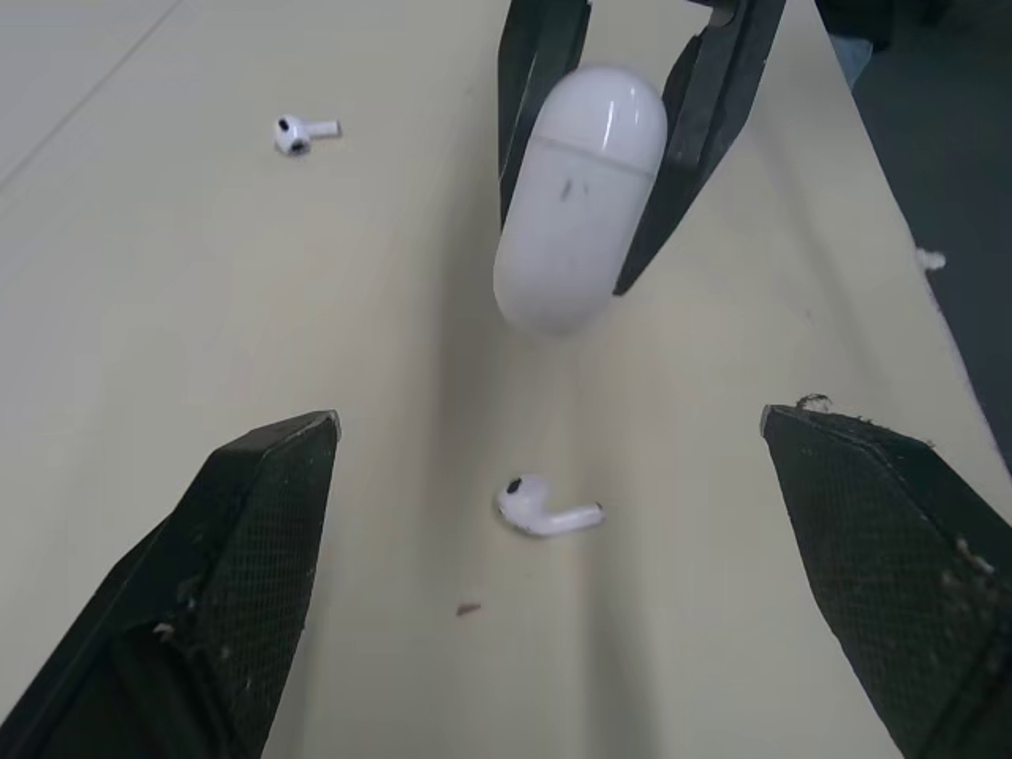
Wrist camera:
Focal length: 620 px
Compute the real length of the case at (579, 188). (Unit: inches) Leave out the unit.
1.6
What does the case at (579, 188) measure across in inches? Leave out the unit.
0.7
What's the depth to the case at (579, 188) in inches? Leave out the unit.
3.5
